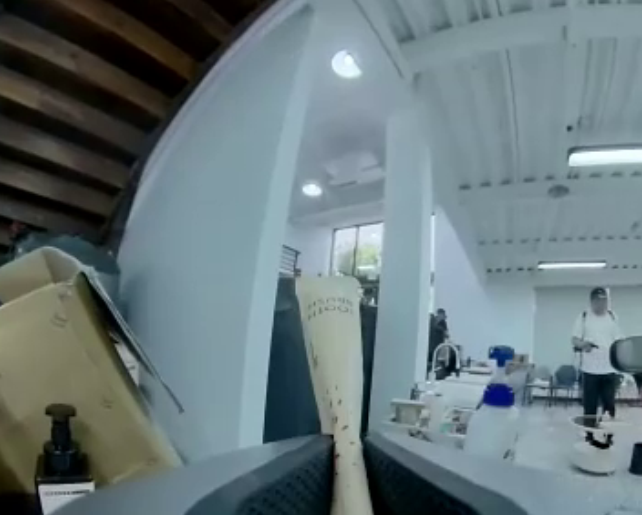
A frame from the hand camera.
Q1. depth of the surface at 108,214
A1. 70.3 in.

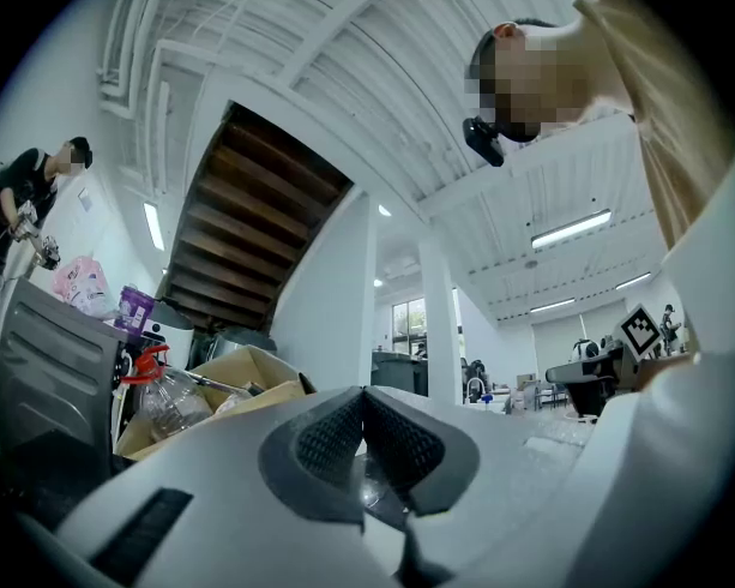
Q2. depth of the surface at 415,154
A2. 55.4 in.

